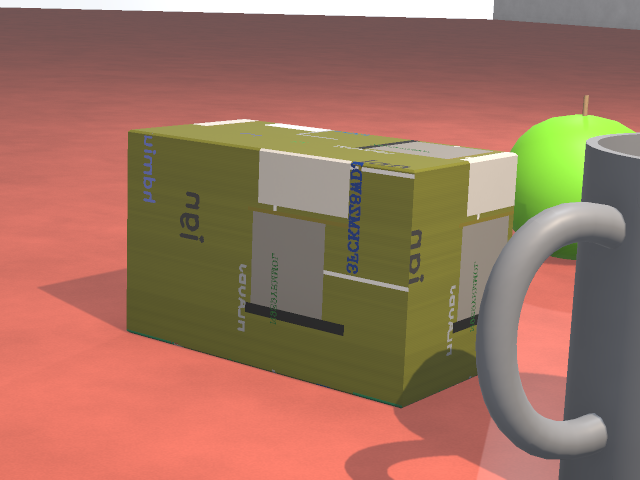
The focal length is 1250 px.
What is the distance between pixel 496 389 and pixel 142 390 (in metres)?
0.151

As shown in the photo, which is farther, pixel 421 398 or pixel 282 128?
pixel 282 128

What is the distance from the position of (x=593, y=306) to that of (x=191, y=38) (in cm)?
259.0

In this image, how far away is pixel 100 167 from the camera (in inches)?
34.83

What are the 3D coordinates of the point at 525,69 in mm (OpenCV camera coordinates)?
(360, -298, 2184)

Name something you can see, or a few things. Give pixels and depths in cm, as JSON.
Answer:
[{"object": "mug", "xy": [594, 322], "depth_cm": 31.8}]

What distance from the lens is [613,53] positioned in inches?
114.48

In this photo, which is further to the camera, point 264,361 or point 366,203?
point 264,361

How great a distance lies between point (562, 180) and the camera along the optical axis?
601mm

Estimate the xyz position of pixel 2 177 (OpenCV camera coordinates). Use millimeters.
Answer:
(-210, -41, 826)

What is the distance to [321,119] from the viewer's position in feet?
4.111

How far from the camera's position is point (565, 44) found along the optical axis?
10.863 feet

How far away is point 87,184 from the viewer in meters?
0.811

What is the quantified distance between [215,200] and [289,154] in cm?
3.8

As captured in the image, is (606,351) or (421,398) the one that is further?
(421,398)

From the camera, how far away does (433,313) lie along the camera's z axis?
40.9 cm

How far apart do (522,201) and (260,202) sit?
8.79 inches

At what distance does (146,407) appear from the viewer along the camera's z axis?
0.395 m
